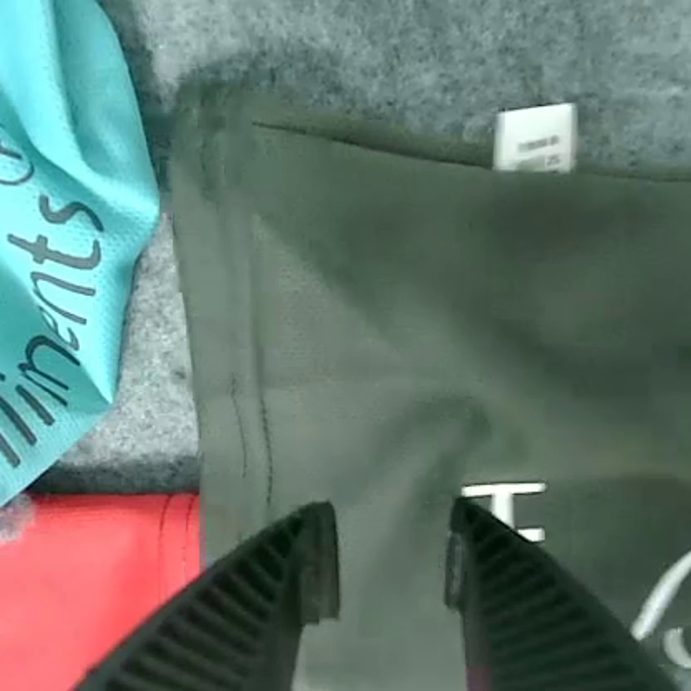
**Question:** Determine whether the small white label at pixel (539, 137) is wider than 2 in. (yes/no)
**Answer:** No

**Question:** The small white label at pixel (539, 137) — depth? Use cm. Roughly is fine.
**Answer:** About 17 cm

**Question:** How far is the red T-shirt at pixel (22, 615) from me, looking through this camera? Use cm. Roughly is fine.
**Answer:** About 20 cm

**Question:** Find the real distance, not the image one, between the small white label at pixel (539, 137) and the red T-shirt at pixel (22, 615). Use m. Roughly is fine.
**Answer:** About 0.17 m

